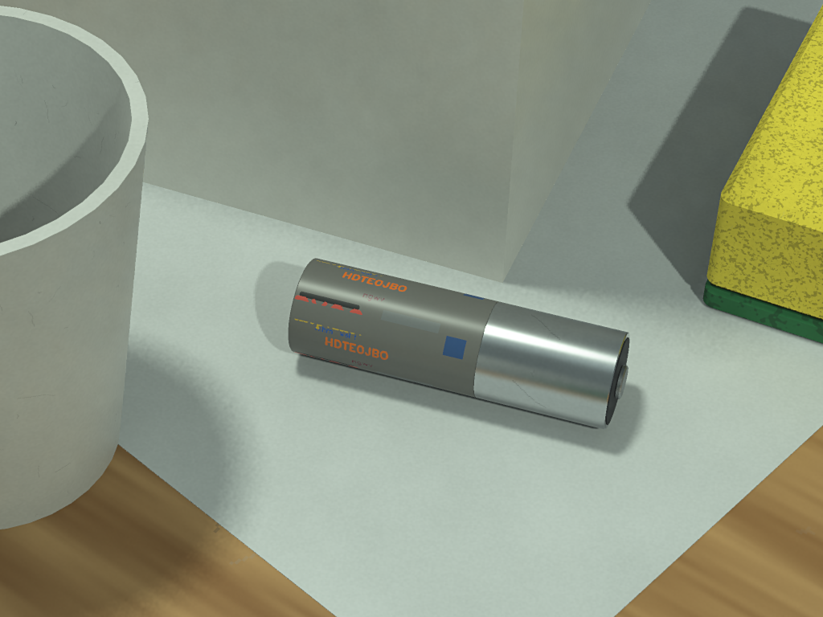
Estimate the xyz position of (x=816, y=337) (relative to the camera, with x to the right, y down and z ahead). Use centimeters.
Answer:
(8.9, 0.6, 43.6)

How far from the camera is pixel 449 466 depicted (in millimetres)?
409

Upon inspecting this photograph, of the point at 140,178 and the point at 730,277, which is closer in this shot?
the point at 140,178

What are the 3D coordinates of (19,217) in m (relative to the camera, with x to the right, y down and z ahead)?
(-0.081, -0.019, 0.408)

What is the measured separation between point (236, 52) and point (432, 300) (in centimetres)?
7.2

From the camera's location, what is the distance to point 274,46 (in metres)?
0.428

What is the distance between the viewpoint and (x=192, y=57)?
0.439m

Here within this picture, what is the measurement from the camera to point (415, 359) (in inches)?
16.26

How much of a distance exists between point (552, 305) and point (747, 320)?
44mm

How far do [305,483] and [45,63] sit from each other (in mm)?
99

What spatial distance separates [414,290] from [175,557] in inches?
2.99

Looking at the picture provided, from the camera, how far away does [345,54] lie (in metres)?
0.422

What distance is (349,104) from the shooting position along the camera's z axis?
1.415 ft

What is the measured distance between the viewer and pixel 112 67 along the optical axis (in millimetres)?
370

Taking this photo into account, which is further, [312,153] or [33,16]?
[312,153]

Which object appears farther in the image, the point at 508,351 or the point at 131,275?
the point at 508,351

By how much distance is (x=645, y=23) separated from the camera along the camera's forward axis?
1.717ft
